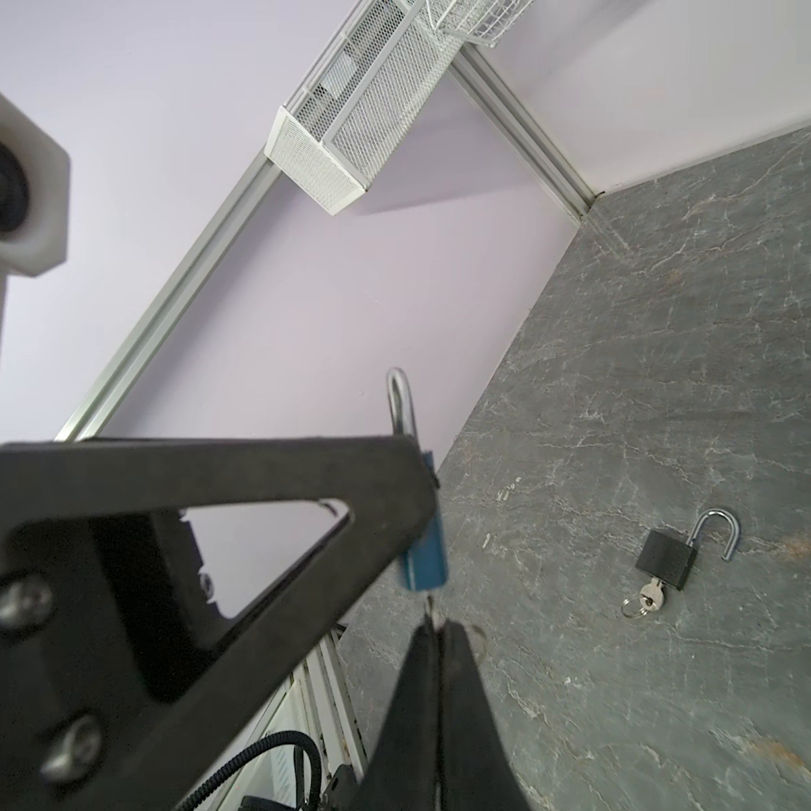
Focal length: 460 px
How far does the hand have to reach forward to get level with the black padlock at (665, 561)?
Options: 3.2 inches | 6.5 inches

6.5 inches

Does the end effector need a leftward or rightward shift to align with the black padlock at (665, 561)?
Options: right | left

right

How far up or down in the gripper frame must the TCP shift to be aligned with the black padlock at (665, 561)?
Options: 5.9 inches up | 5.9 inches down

5.9 inches down

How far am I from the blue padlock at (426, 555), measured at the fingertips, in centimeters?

2.1 centimeters

